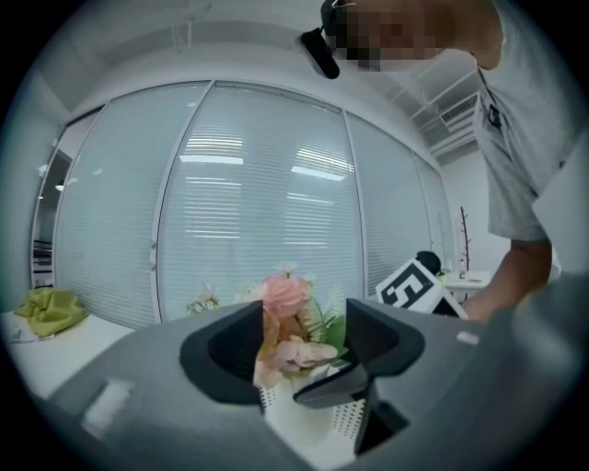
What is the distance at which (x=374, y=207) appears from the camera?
37.50 inches

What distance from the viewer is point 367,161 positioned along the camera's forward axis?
1.01 m

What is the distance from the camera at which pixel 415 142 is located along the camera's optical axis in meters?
1.54

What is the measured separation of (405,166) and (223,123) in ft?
5.80

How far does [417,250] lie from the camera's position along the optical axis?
3.623 feet

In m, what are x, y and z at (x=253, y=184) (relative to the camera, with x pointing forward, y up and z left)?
(0.690, 0.263, 0.242)

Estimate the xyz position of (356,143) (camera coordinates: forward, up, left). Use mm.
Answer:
(1005, 776, -488)

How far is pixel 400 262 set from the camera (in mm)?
988

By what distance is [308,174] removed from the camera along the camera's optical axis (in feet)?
2.66

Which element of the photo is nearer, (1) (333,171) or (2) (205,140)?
(2) (205,140)

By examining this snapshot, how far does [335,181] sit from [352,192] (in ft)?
0.47

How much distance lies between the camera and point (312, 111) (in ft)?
3.00

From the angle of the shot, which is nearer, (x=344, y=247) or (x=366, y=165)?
(x=344, y=247)

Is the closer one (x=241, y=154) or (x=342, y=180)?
(x=241, y=154)

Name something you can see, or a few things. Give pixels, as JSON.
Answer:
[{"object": "flowers", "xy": [285, 299]}, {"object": "basket", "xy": [313, 422]}]

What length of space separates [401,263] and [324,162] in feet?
3.32

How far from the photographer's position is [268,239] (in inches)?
26.71

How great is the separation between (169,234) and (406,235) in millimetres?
1660
